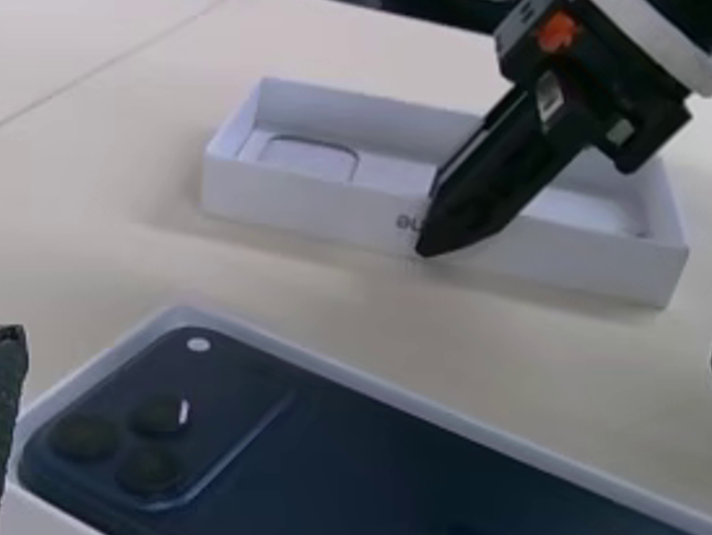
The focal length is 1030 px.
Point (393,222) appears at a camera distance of 37 cm.
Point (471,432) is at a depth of 27 cm.
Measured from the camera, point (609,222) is 42 cm away.
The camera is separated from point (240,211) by 38 cm.
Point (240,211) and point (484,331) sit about 10 cm from each other.
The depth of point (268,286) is 34 cm.
